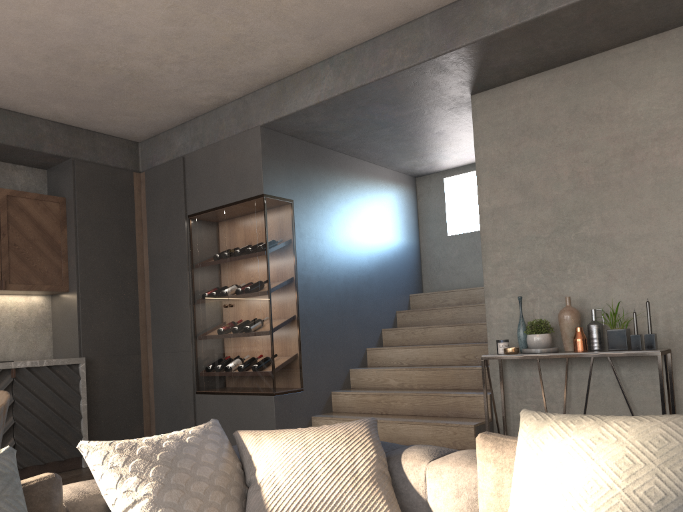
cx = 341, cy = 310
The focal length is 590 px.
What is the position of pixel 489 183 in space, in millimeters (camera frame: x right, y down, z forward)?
(1087, -929, 4332)

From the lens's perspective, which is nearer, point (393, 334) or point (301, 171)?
point (301, 171)

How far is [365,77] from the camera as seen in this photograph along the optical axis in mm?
4124

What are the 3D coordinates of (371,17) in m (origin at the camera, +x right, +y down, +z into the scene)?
(0.19, -1.90, 3.82)

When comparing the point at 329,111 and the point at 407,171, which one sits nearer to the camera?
the point at 329,111

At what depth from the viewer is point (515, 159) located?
4206mm

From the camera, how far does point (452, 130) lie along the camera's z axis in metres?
5.16

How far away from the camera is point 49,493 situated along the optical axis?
4.85ft

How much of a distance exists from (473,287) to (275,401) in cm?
264

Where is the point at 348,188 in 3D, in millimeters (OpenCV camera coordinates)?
(67, -1169, 5657)

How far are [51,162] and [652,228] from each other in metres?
4.99

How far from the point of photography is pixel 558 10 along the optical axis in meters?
3.30

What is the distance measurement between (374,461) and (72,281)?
4301mm

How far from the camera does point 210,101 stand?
498 cm

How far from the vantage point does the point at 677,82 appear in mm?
3569

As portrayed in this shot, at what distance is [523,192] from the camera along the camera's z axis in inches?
164

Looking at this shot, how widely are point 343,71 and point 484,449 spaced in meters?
3.35

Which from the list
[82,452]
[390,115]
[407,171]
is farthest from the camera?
[407,171]

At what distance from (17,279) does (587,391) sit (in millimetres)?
4552

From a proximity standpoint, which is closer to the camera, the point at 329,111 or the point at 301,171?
the point at 329,111

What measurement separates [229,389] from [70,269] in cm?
185

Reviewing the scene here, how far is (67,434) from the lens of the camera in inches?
198

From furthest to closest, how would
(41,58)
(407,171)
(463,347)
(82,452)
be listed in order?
(407,171), (463,347), (41,58), (82,452)
